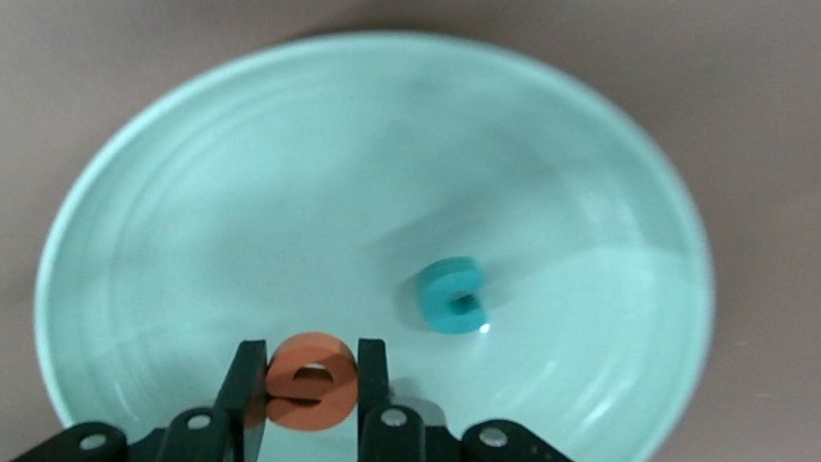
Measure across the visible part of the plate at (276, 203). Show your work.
Physical size ≈ 18.0 cm
Opposite edges: (57, 215), (711, 278)
Size in pixels = sqrt((711 - 57)^2 + (278 - 215)^2) = 657 px
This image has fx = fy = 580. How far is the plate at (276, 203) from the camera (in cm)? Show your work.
Depth = focal length * physical size / size in pixels = 580 * 18.0 / 657 = 15.9 cm
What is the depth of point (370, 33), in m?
0.16
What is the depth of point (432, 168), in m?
0.17
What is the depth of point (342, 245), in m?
0.18
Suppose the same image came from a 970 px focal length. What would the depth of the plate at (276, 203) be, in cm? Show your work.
Depth = focal length * physical size / size in pixels = 970 * 18.0 / 657 = 26.6 cm
